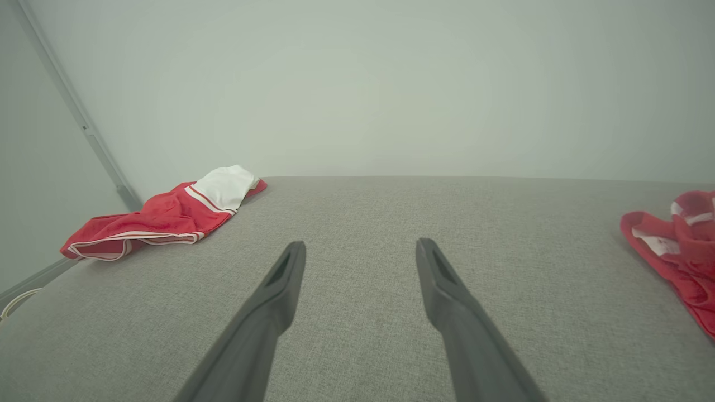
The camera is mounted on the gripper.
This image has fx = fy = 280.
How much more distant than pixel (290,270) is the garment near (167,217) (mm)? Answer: 312
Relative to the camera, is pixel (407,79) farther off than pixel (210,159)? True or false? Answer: False
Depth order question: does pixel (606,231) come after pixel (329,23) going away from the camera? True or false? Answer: False
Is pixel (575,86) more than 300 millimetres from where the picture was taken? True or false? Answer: True
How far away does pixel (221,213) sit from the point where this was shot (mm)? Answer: 434
